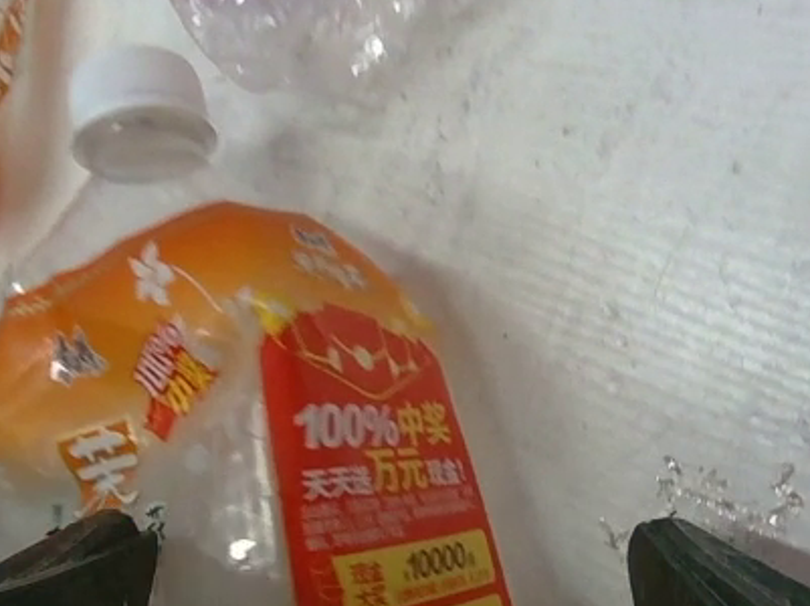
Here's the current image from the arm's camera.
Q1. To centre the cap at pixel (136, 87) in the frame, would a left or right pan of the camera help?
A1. left

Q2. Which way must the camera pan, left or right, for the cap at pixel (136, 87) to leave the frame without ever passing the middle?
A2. right

